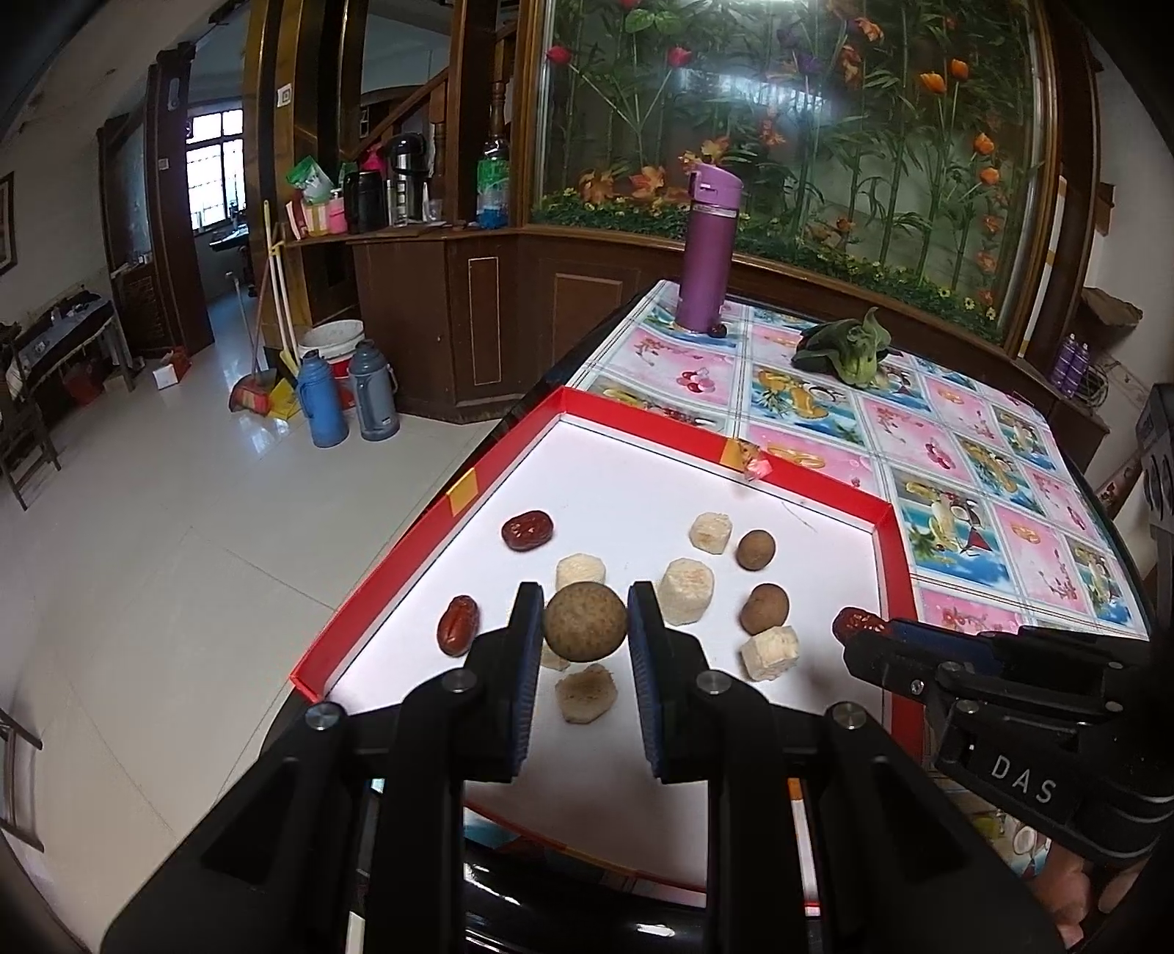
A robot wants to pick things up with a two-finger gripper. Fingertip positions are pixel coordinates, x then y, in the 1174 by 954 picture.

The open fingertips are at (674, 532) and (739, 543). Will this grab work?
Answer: No

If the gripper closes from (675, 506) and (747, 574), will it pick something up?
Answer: No

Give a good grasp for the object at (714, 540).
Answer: [[704, 503], [710, 578]]

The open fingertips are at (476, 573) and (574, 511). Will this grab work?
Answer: Yes

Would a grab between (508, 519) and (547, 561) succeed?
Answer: Yes

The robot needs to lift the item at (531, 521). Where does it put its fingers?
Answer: [[498, 512], [558, 568]]

